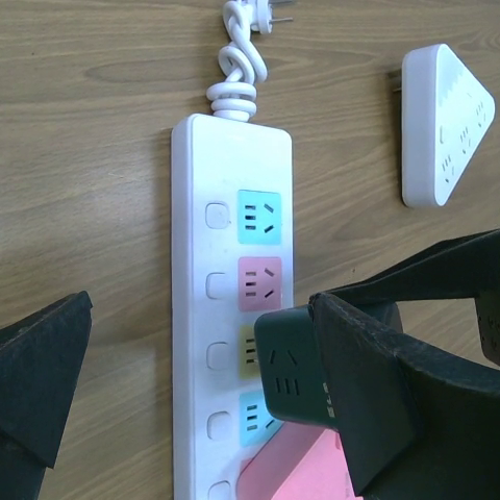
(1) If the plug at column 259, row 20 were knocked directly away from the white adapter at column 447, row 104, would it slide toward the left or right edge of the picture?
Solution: Left
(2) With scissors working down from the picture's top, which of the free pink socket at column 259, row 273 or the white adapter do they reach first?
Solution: The white adapter
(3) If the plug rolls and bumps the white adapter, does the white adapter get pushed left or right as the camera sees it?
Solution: Right
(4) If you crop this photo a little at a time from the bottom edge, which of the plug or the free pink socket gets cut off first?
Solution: The free pink socket
